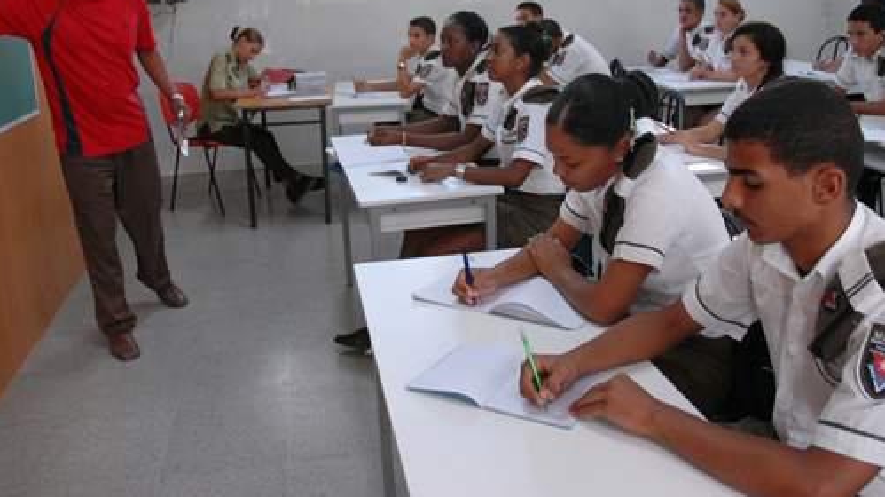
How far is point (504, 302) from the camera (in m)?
1.593
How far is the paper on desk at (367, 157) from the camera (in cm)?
317.0
